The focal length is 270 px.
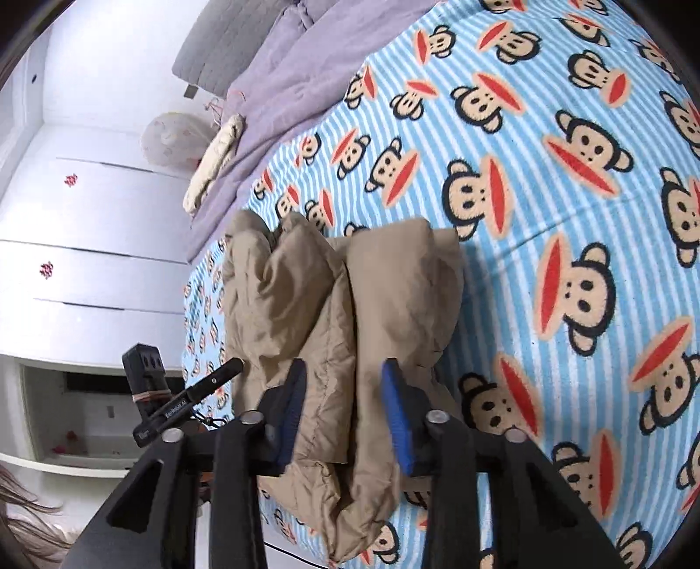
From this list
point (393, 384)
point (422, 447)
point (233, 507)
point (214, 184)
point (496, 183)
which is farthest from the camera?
point (214, 184)

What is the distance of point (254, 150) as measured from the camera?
23.13 inches

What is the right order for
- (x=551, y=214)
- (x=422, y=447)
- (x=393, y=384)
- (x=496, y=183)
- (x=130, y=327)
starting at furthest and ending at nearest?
1. (x=130, y=327)
2. (x=496, y=183)
3. (x=551, y=214)
4. (x=393, y=384)
5. (x=422, y=447)

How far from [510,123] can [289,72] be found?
660mm

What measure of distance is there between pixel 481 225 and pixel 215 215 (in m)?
0.860

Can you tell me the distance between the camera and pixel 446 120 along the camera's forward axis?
0.197 meters

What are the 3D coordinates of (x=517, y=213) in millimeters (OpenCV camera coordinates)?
(123, -60, 153)

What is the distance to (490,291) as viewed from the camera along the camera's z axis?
169 millimetres

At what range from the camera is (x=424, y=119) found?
0.216 m

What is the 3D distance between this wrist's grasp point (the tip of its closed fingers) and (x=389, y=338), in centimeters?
3.1

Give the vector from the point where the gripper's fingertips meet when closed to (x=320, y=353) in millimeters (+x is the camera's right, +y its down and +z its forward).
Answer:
(-14, -3, 32)

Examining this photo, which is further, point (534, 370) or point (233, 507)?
point (534, 370)

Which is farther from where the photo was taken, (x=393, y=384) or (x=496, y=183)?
(x=496, y=183)

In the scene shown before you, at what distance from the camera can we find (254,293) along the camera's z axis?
0.164 meters

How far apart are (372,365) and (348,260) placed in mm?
67

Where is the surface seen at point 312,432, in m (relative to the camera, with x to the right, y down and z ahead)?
(-0.018, 0.079, 0.145)

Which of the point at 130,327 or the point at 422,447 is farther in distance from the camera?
the point at 130,327

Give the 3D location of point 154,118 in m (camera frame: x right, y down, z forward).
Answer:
(-1.508, -1.446, 1.381)

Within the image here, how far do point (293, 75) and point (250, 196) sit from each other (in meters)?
0.360

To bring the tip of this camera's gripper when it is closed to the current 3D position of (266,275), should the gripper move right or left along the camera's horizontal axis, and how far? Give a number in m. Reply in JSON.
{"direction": "left", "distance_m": 0.049}

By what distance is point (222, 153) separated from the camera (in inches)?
28.83

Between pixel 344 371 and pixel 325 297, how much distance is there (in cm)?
4.9

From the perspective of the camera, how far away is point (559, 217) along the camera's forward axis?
0.129 meters

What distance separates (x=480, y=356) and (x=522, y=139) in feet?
0.554

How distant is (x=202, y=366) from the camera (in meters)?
0.769

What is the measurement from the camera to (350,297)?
6.62 inches

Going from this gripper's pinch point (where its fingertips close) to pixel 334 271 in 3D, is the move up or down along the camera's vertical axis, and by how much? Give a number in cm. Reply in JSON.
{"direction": "up", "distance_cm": 5.3}
